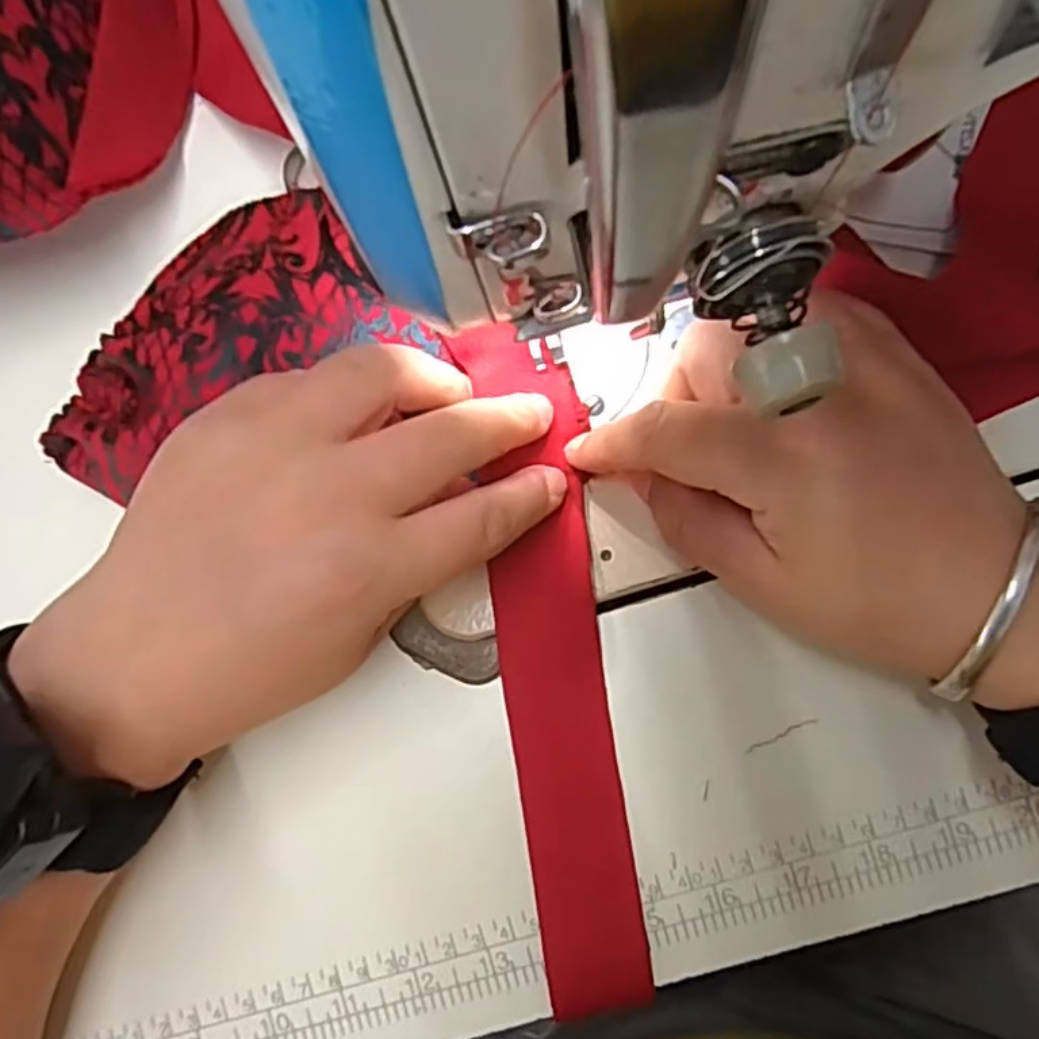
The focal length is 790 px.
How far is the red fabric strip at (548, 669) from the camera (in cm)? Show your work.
Edge pixels: (503, 321), (610, 1008)
Actual size ≈ 22.1 cm
Size in pixels = √((610 − 503)² + (1008 − 321)²) = 695 px
Depth = focal length × actual size / size in pixels = 790 × 22.1 / 695 = 25.1 cm
